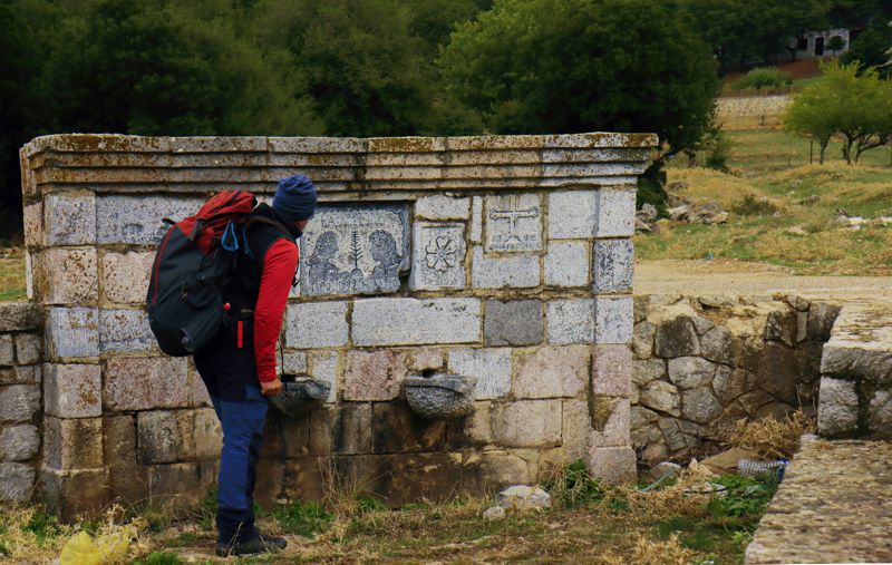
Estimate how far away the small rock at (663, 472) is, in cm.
719.5
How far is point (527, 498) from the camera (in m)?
6.57
